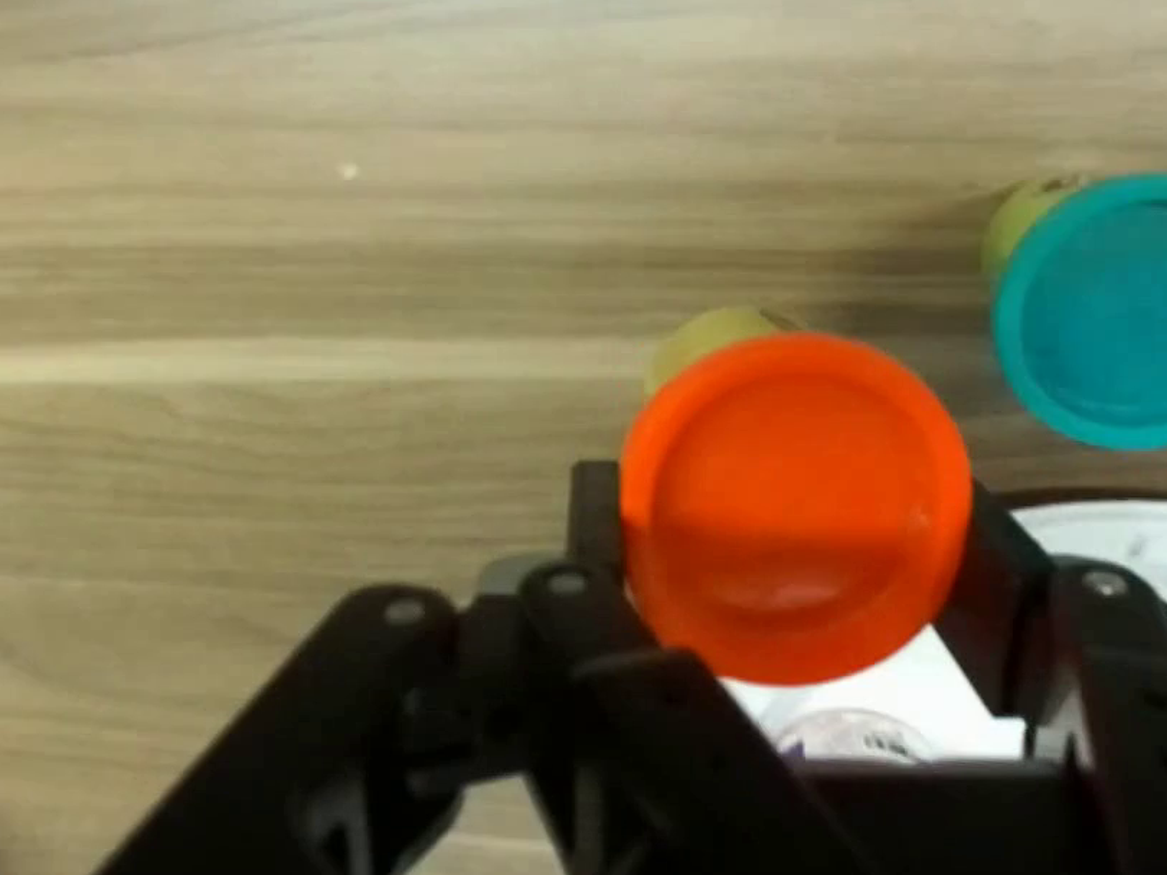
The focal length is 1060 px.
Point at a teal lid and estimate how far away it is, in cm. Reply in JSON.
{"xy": [1150, 312], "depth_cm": 19.1}
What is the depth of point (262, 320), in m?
0.277
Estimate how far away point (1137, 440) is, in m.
0.194
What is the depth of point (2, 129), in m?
0.270
